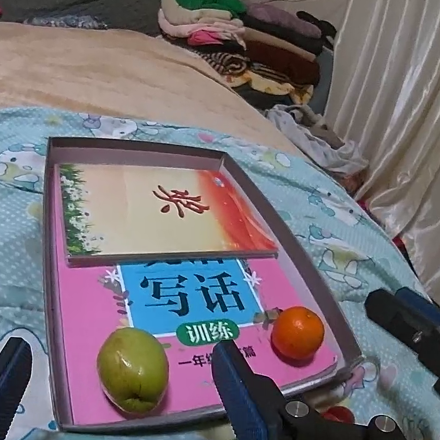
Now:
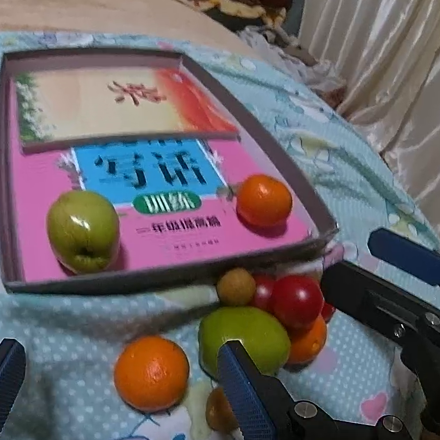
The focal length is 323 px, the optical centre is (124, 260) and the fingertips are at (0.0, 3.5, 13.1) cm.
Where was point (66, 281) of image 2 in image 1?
[118, 426]
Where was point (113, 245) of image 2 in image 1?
[162, 390]
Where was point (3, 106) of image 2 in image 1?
[50, 207]
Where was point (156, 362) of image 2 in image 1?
out of view
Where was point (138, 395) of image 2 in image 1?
out of view
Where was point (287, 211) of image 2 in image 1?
[319, 343]
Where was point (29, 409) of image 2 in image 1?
out of view
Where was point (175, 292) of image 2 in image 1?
[212, 429]
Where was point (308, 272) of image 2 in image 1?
[330, 399]
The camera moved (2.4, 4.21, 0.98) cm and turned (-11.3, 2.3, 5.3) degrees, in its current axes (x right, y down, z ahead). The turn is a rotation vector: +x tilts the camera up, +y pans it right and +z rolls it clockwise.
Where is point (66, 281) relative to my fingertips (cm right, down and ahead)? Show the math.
Same point in image 1: (118, 426)
Lens distortion: too large to triangulate
Depth ≈ 14.6 cm
Right of the camera = (x - centre x) · depth / focal length = (66 - 124) · 14.6 / 323 = -2.6 cm
Down from the camera = (y - centre y) · depth / focal length = (281 - 260) · 14.6 / 323 = 0.9 cm
Offset = (right, down, depth) - fingertips = (-2.6, 0.9, 14.6) - (0.0, 3.5, 13.1) = (-2.6, -2.6, 1.5) cm
Between the fingers? no
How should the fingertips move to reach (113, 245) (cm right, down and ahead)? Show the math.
Same point in image 1: (162, 390)
Lens distortion: too large to triangulate
Depth ≈ 16.4 cm
Right of the camera = (x - centre x) · depth / focal length = (113 - 124) · 16.4 / 323 = -0.6 cm
Down from the camera = (y - centre y) · depth / focal length = (245 - 260) · 16.4 / 323 = -0.8 cm
Offset = (right, down, depth) - fingertips = (-0.6, -0.8, 16.4) - (0.0, 3.5, 13.1) = (-0.6, -4.3, 3.3) cm
Between the fingers? no
